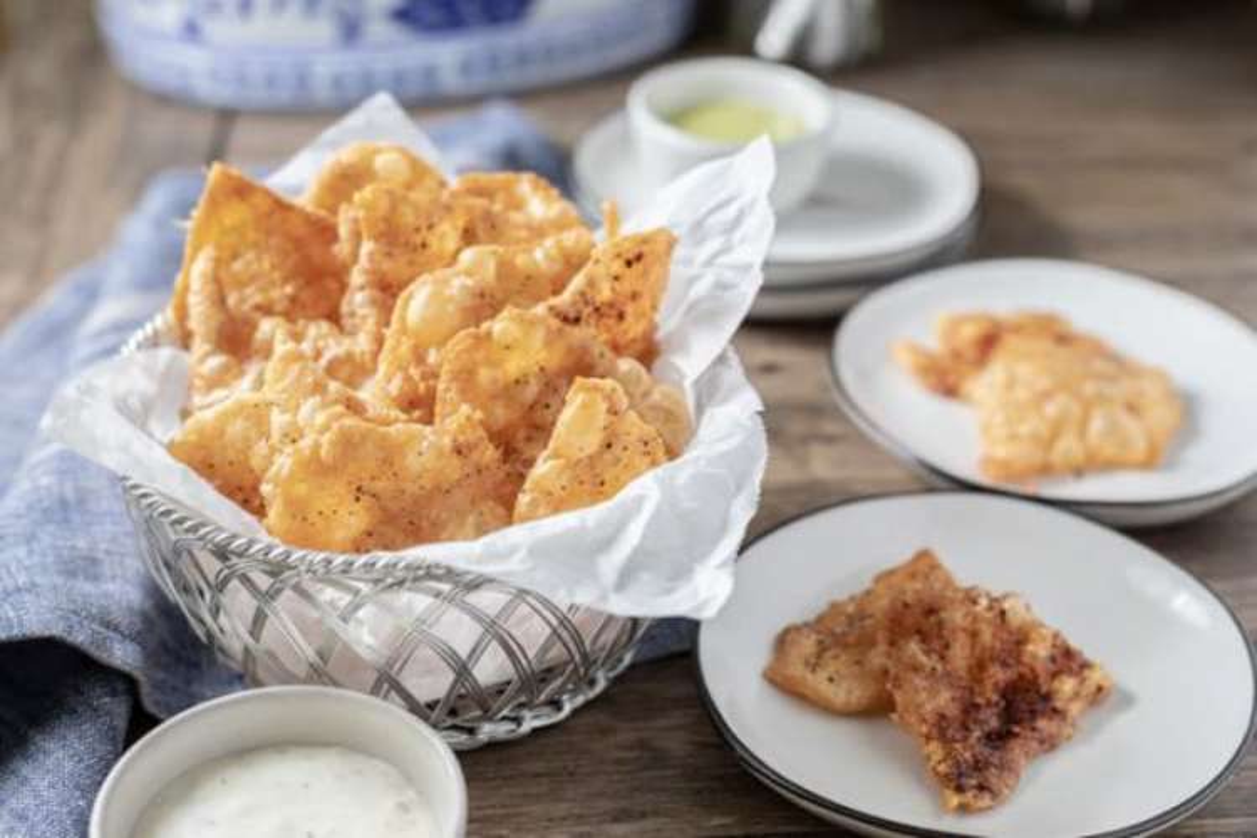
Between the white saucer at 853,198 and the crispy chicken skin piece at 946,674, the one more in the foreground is the crispy chicken skin piece.
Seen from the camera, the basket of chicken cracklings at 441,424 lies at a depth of 84.2 centimeters.
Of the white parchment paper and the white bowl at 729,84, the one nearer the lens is the white parchment paper.
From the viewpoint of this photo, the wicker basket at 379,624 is 82.5 centimeters away.
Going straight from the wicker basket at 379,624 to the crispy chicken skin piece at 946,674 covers 17.4 centimeters.
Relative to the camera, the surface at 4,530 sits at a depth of 93.4 centimeters.
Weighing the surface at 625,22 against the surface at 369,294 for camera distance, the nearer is the surface at 369,294.
